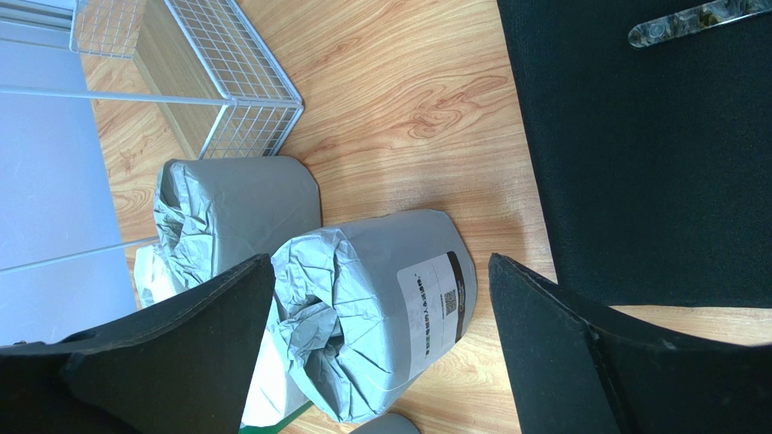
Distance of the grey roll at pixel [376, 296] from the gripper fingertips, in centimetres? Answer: I estimate 5.6 centimetres.
